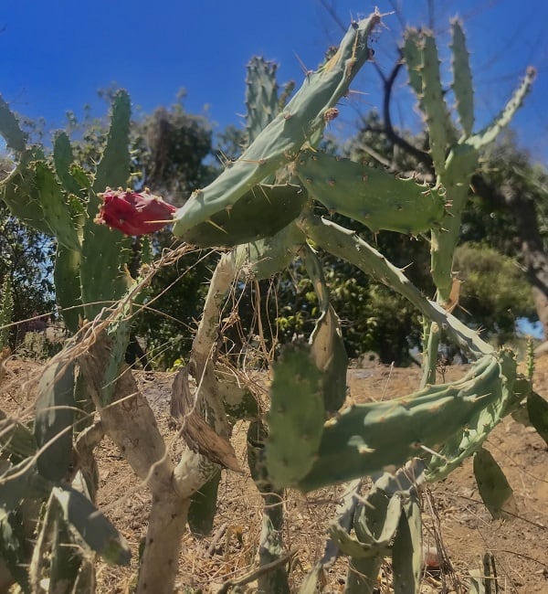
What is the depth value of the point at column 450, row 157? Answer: 56.1 in
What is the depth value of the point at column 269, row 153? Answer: 39.9 in
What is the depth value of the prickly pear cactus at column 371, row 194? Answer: 42.3 in
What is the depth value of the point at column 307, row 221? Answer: 46.0 in
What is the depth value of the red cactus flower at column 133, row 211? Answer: 41.0 in
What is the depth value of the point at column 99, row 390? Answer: 45.0 in
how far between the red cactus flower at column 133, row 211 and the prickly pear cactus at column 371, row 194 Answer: 11.2 in
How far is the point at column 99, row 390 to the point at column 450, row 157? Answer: 26.6 in
